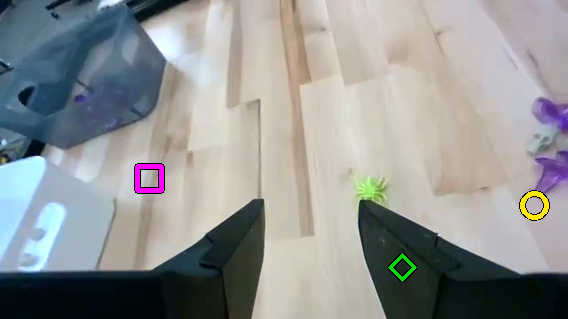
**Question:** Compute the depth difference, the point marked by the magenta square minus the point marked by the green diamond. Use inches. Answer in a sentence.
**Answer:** It's 9.3in farther away.

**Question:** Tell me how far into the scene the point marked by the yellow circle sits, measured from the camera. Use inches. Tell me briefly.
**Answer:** Estimated at 6.7in.

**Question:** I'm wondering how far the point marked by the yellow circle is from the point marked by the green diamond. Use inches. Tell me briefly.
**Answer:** 6.1in

